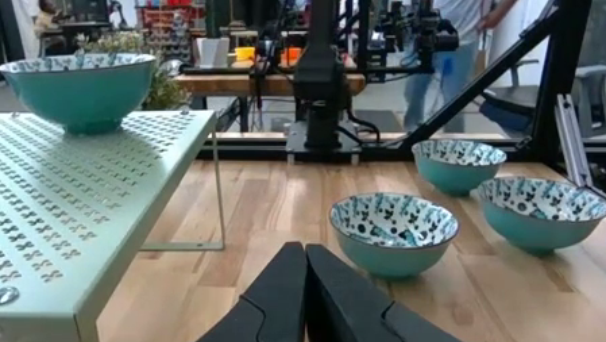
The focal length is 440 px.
Can you see whether the spot at 552,39 or the spot at 173,283 is farther from the camera?
Answer: The spot at 552,39 is more distant.
Based on this photo, what's the distance between the spot at 533,275 and the spot at 552,39?
Answer: Close to 46.2 cm.
Quick one: depth of the spot at 408,241?
Answer: Roughly 45.5 cm.
Which is nearer to the camera, would you say: the spot at 533,275 or the spot at 421,153?
Answer: Looks like the spot at 533,275.
Which is further into the scene, the spot at 170,276 or the spot at 505,331?
Answer: It's the spot at 170,276.
Tell me the distance between the spot at 408,241 and the spot at 170,276.
Answer: About 24.5 cm.
Between the spot at 173,283 and the spot at 421,153, what's the distance?
Answer: Looks like 41.1 cm.
